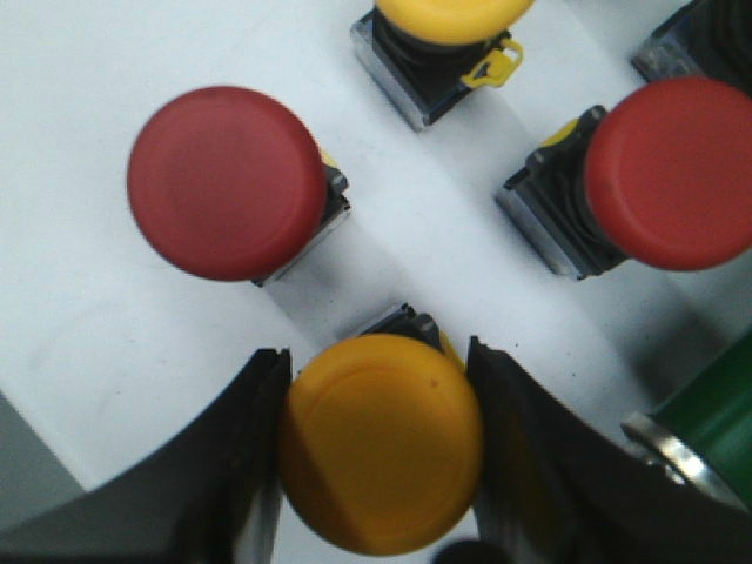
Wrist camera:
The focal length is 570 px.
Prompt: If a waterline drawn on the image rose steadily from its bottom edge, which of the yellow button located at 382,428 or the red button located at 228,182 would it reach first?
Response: the yellow button

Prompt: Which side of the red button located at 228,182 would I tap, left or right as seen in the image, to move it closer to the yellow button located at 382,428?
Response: left

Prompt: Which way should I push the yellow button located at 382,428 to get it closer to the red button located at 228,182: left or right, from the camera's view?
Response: left

